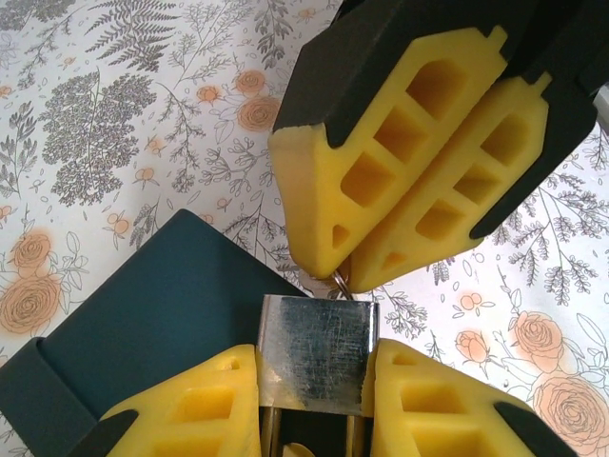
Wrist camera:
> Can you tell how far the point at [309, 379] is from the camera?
8.3 centimetres
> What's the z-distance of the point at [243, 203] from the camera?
27.4 centimetres
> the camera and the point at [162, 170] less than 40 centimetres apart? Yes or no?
yes
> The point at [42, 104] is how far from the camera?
34.2 centimetres
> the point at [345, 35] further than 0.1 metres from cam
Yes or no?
no
